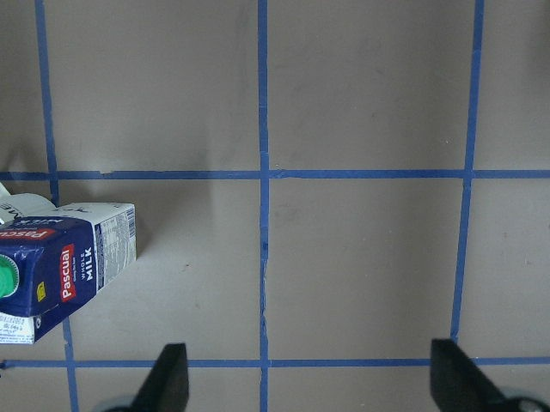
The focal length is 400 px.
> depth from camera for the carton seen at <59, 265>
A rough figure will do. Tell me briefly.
312 millimeters, roughly.
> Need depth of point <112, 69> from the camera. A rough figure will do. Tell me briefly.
Point <112, 69> sits about 441 millimeters away.
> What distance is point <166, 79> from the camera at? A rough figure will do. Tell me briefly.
443 millimeters.
